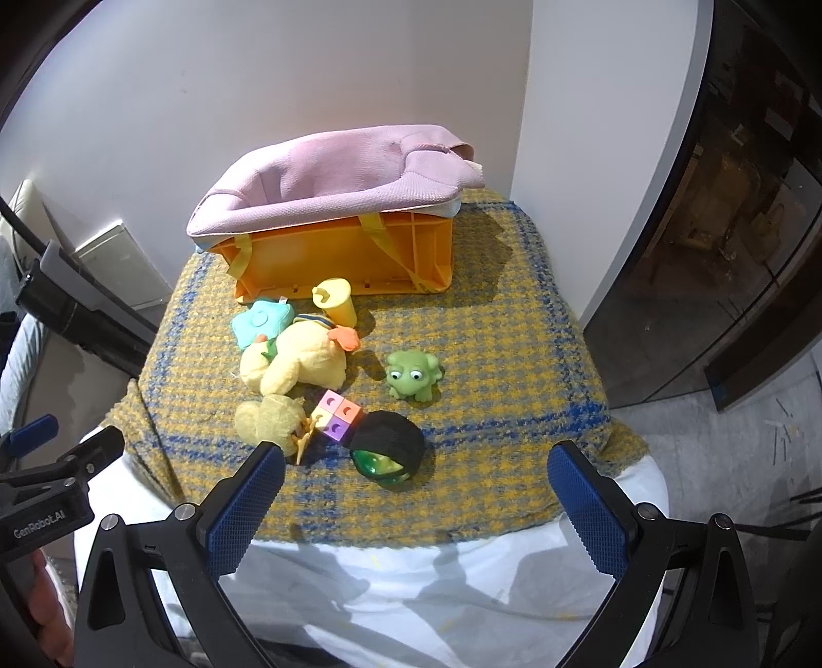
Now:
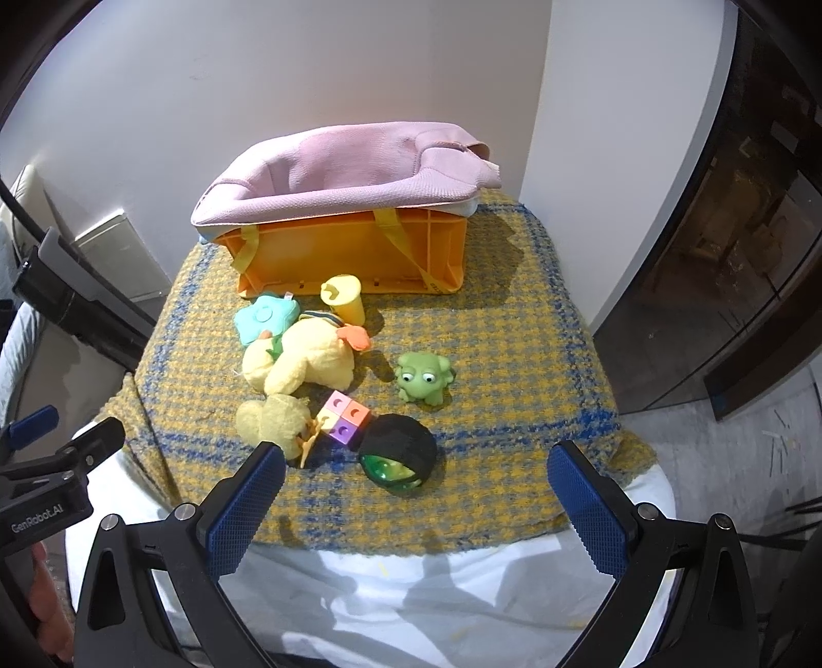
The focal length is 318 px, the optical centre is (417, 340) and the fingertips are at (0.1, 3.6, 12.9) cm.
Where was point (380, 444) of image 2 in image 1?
[369, 439]
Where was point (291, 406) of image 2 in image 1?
[285, 405]
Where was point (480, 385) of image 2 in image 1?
[468, 381]
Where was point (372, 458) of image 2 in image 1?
[362, 453]
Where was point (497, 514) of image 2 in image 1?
[485, 506]
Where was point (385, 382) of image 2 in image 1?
[376, 380]
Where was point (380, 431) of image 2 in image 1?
[369, 428]
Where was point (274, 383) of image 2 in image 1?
[268, 384]
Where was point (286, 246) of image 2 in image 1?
[279, 252]
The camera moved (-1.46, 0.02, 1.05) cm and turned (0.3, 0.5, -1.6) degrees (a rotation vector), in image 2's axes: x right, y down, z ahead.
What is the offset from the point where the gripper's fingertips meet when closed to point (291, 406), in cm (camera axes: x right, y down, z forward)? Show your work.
Same point in image 1: (285, 405)
Lens distortion: too large to triangulate
Estimated depth ≈ 25.2 cm
Right of the camera ≈ -10.8 cm
Down from the camera ≈ 5.6 cm
From the fingertips = (right, down, depth) - fingertips = (-10.8, 5.6, 25.2) - (0.1, 3.6, 12.9) = (-10.9, 2.0, 12.3) cm
Between the fingers? no
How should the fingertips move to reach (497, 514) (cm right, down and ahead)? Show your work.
Same point in image 1: (485, 506)
Lens distortion: too large to triangulate
Estimated depth ≈ 24.3 cm
Right of the camera ≈ 7.0 cm
Down from the camera ≈ 15.2 cm
From the fingertips = (right, down, depth) - fingertips = (7.0, 15.2, 24.3) - (0.1, 3.6, 12.9) = (6.9, 11.6, 11.4) cm
Between the fingers? no
